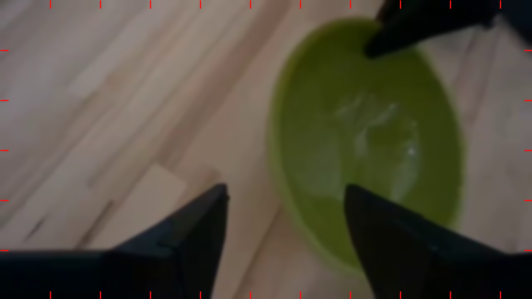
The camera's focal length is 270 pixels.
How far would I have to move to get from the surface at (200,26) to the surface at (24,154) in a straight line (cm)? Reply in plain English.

Around 23.0 cm, point to point.

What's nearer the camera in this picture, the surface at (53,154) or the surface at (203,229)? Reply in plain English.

The surface at (203,229) is closer.

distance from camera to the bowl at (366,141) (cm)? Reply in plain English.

I'd estimate 23.6 cm.

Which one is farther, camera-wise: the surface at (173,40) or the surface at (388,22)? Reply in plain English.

The more distant is the surface at (173,40).

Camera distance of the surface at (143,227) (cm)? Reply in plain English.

About 25.8 cm from the camera.

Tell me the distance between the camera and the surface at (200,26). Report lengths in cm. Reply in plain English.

It's 32.8 cm away.

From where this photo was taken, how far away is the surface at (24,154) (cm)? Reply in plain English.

25.5 cm.

